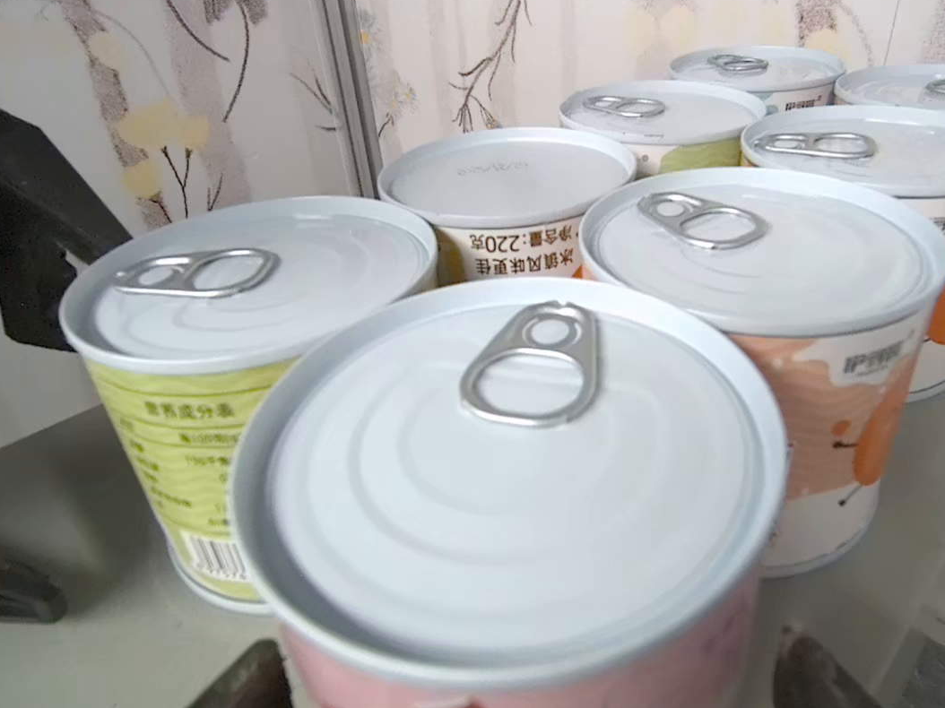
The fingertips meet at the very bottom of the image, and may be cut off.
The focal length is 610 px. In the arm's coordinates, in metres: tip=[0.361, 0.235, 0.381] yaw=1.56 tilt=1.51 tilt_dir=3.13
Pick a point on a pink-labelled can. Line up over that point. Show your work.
Pink-labelled can: at (510, 470)
Going straight down, the gripper lands at: (523, 677)
Offset right in the picture ≈ 0.001 m
Offset up in the picture ≈ 0.006 m
Picture right, in the arm's axes = (cos(yaw), sin(yaw)) = (cos(1.56), sin(1.56)) = (0.011, 1.000)
Picture up, in the arm's axes = (-sin(yaw), cos(yaw)) = (-1.000, 0.011)
Move = offset right × picture right + offset up × picture up = 0.001 × (0.011, 1.000) + 0.006 × (-1.000, 0.011) = (-0.006, 0.001) m
New position = tip + move = (0.361, 0.235) + (-0.006, 0.001) = (0.355, 0.236) m
Length of the move = √((-0.006)² + 0.001²) = 0.006 m
Lined up to begin with (within 0.02 m)? 0.006 < 0.02, so yes
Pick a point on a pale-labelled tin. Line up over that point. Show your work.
Pale-labelled tin: at (194, 313)
Going straight down, the gripper lands at: (523, 677)
Offset right in the picture ≈ -0.065 m
Offset up in the picture ≈ 0.052 m
Picture right, in the arm's axes = (cos(yaw), sin(yaw)) = (cos(1.56), sin(1.56)) = (0.011, 1.000)
Picture up, in the arm's axes = (-sin(yaw), cos(yaw)) = (-1.000, 0.011)
Move = offset right × picture right + offset up × picture up = -0.065 × (0.011, 1.000) + 0.052 × (-1.000, 0.011) = (-0.053, -0.064) m
New position = tip + move = (0.361, 0.235) + (-0.053, -0.064) = (0.308, 0.171) m
Length of the move = √((-0.053)² + (-0.064)²) = 0.083 m
Lined up to begin with (within 0.02 m)? 0.083 ≥ 0.02, so no
